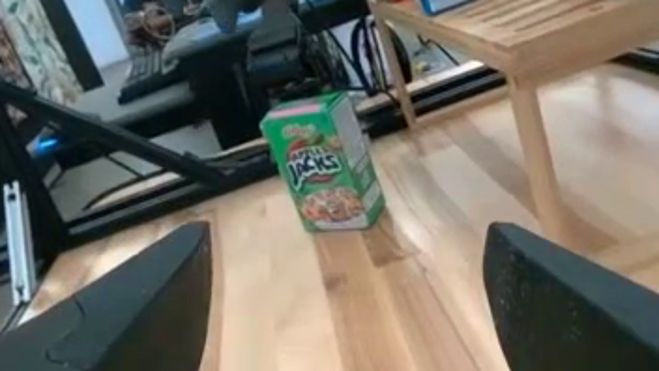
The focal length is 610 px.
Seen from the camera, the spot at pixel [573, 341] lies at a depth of 3.1 in.
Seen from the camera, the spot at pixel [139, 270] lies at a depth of 3.3 in.
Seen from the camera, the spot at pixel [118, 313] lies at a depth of 2.7 in.
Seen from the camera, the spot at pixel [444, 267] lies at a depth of 18.8 in.
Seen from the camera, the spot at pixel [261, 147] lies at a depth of 33.1 in.
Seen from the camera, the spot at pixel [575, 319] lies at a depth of 3.1 in.
